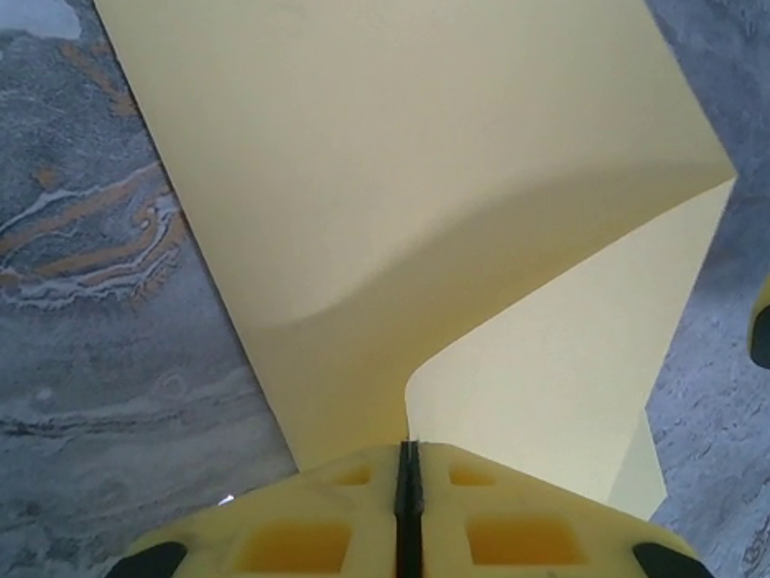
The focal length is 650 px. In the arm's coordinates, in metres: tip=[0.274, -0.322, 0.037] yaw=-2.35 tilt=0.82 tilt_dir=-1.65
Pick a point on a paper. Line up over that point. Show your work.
Paper: at (392, 137)
Where the gripper would land: (325, 446)
Error right in the picture ≈ 0.012 m
Error up in the picture ≈ 0.054 m
Picture right, in the arm's axes = (cos(yaw), sin(yaw)) = (cos(-2.35), sin(-2.35)) = (-0.703, -0.711)
Picture up, in the arm's axes = (-sin(yaw), cos(yaw)) = (0.711, -0.703)
Move = error right × picture right + error up × picture up = 0.012 × (-0.703, -0.711) + 0.054 × (0.711, -0.703) = (0.030, -0.046) m
Target = tip + move = (0.274, -0.322) + (0.030, -0.046) = (0.304, -0.368) m
Distance to move = √(0.030² + (-0.046)²) = 0.055 m
Already lined up (within 0.02 m)? 0.055 ≥ 0.02, so no
